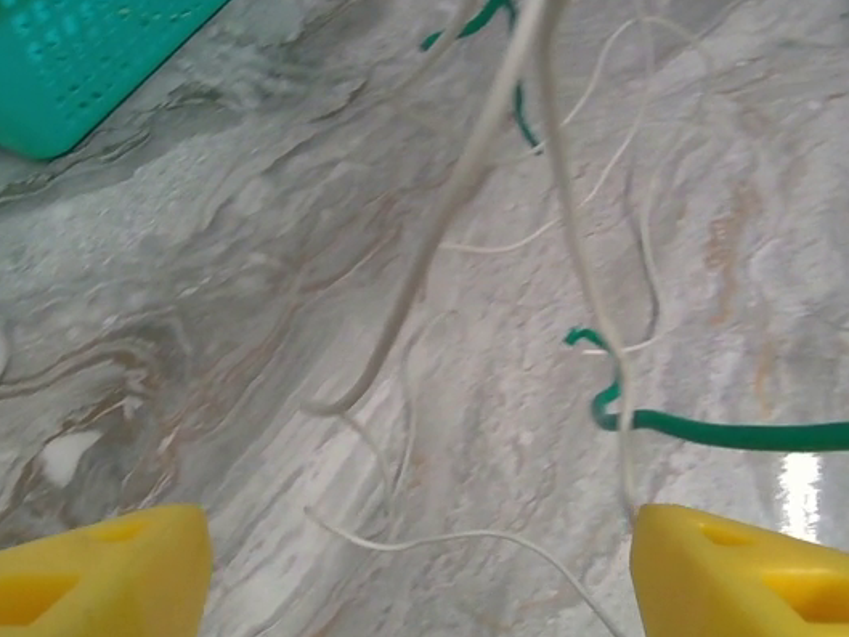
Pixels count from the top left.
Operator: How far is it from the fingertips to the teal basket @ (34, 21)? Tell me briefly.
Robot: Roughly 10.5 inches.
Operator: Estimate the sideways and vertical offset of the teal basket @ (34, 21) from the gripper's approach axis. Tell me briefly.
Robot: Shift 6.2 inches left and 2.6 inches up.
